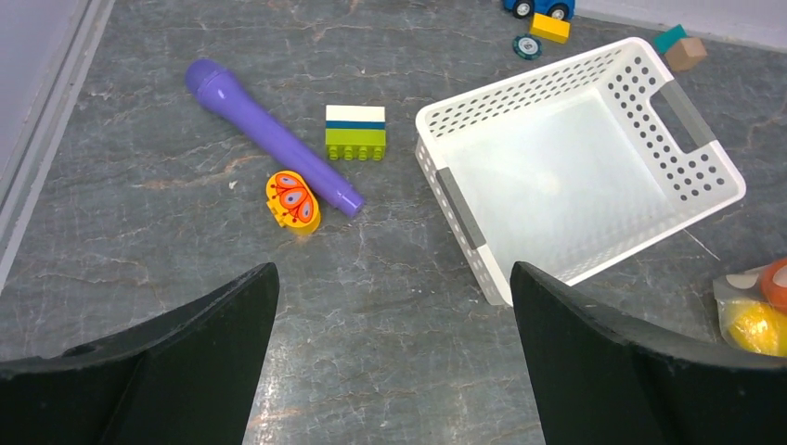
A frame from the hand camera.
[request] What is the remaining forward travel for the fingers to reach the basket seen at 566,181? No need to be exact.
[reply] Around 26 cm to go.
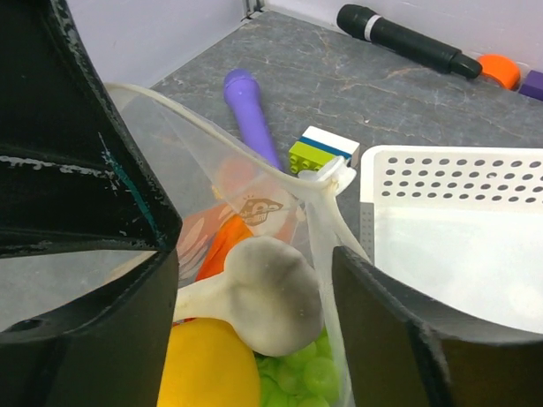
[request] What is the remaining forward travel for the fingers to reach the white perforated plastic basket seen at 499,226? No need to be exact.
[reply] Around 14 cm to go.
